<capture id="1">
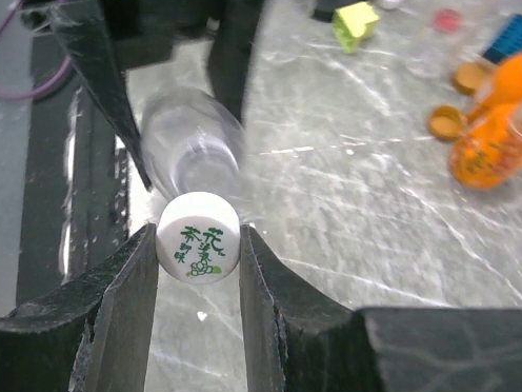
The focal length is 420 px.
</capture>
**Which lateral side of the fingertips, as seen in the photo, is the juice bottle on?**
Right

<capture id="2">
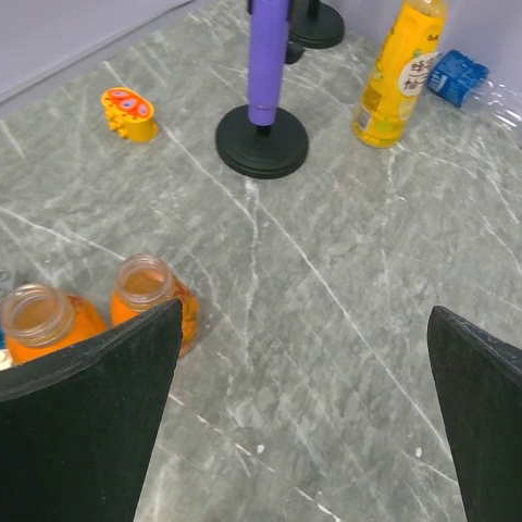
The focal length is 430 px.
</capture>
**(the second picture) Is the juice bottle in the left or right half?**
Left

